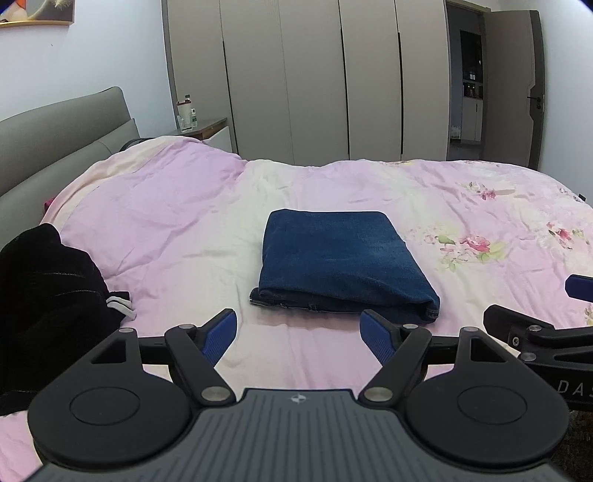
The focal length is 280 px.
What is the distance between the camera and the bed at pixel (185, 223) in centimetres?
~60.7 centimetres
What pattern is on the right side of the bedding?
It has a floral print with pink flowers and green leaves.
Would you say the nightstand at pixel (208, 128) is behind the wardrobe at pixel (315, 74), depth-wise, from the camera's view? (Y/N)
N
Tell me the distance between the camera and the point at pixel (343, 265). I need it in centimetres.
~42.3 centimetres
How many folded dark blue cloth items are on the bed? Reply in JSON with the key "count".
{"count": 1}
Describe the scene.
A bedroom is seen from above a black robotic gripper with blue pads. A folded piece of dark blue fabric lies in the middle of a bed with pastel bedding, and a black cloth item is at the left. Behind the bed are a tall, light-coloured wardrobe and an open door.
